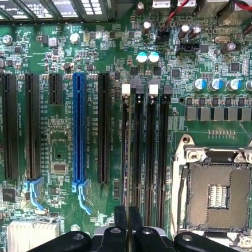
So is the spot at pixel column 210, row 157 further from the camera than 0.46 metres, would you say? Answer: No
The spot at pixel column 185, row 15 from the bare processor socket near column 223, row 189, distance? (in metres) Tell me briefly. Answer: About 0.145 metres apart.
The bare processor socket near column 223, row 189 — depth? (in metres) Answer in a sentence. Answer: It's 0.193 metres away.
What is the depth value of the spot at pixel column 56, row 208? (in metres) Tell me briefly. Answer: Roughly 0.197 metres from the viewpoint.
